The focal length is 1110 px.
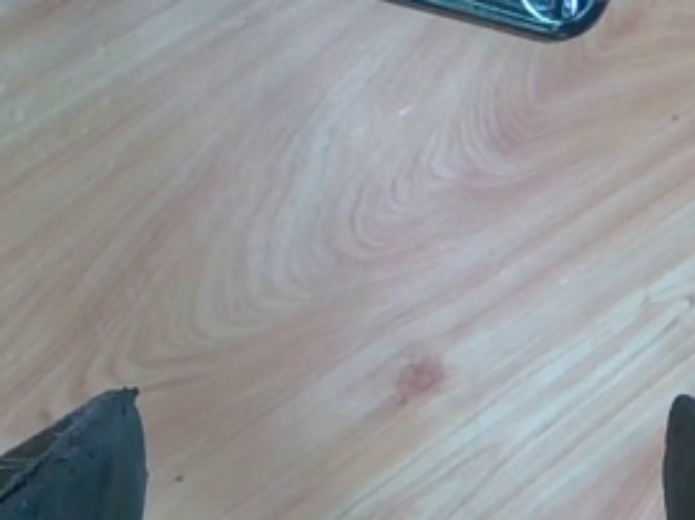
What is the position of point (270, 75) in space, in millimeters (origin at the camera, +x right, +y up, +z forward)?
(-21, 50, 307)

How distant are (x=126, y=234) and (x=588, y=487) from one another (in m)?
0.171

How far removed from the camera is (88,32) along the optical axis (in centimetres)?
28.9

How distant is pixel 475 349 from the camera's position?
0.338 m

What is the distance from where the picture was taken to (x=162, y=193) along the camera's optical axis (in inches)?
11.83

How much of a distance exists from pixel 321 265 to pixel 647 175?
4.45 inches

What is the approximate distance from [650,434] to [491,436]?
0.060 meters

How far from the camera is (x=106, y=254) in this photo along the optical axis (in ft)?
0.975

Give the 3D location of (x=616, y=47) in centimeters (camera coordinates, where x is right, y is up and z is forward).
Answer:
(8.5, 6.6, 34.4)

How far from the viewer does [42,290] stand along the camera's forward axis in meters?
0.292

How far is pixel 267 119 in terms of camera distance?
0.308 metres

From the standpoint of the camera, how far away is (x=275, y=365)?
316 mm

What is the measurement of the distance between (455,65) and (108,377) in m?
0.133

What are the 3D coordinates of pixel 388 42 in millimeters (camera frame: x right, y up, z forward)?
(12, 62, 318)

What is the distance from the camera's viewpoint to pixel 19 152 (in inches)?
11.29

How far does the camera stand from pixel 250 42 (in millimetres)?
304
